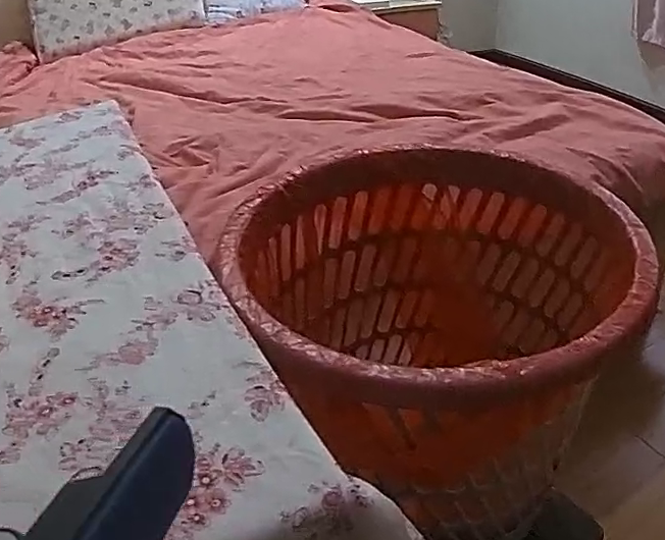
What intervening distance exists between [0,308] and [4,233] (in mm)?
99

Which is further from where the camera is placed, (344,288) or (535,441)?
(344,288)

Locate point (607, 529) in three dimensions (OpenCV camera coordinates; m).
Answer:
(0.458, 0.461, 0.950)

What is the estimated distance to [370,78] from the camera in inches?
61.25

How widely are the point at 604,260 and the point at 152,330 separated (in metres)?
0.30

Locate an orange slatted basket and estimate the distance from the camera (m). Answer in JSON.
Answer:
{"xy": [449, 282], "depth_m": 0.546}

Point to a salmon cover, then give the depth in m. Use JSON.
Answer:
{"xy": [305, 109], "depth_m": 1.387}

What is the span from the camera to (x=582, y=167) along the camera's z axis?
104.6 centimetres

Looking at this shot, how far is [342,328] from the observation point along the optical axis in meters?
0.55

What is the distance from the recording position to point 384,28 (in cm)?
204.5

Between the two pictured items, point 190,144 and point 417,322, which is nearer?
point 417,322

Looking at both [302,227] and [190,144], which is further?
[190,144]

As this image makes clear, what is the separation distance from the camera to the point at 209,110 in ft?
4.73

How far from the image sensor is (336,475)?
9.06 inches

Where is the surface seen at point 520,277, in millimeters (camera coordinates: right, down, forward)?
(157, 7, 510)

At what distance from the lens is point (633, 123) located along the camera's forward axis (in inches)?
46.81

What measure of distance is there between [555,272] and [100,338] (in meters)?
0.34

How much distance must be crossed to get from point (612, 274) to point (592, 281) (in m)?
0.04

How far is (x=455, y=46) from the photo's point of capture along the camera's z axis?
323.2cm
